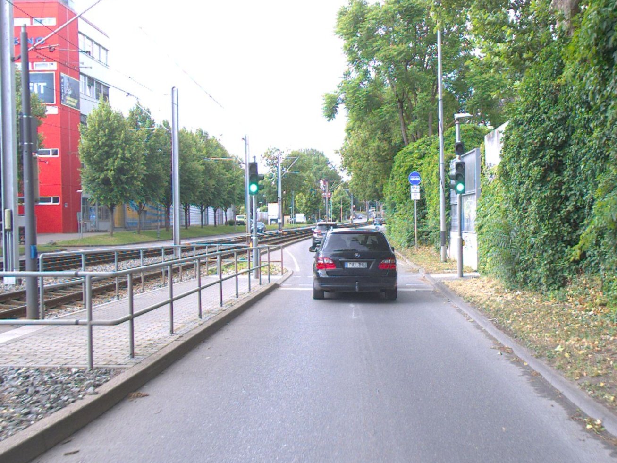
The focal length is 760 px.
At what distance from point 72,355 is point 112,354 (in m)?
0.40

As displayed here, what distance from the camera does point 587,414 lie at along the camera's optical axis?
6197mm

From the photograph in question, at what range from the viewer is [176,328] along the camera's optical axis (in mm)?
10496

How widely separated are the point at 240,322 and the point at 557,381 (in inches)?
241

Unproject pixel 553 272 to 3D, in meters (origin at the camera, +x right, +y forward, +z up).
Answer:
(4.20, 12.83, -0.68)

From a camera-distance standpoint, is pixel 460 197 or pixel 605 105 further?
pixel 460 197

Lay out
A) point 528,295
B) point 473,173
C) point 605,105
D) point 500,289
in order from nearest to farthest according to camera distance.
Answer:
point 605,105 < point 528,295 < point 500,289 < point 473,173

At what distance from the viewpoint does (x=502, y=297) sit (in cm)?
1402

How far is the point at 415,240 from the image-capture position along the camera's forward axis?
38113 mm

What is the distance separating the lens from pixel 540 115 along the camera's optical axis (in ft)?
43.2

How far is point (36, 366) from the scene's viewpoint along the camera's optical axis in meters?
7.83

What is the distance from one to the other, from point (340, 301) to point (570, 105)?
6.56 meters

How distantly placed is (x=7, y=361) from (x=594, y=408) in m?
5.88

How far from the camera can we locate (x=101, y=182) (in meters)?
70.9

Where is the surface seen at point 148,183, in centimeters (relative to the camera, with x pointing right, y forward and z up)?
(-1646, 8056, 475)

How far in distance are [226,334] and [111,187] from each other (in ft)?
207

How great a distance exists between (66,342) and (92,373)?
2037mm

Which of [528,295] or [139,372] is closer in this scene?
[139,372]

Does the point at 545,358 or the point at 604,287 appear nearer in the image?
the point at 545,358

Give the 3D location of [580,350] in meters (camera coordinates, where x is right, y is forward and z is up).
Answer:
(3.01, 8.25, -1.26)

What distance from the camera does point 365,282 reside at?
48.4 ft

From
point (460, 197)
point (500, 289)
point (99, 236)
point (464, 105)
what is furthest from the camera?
point (99, 236)

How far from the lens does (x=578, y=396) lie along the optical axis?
265 inches
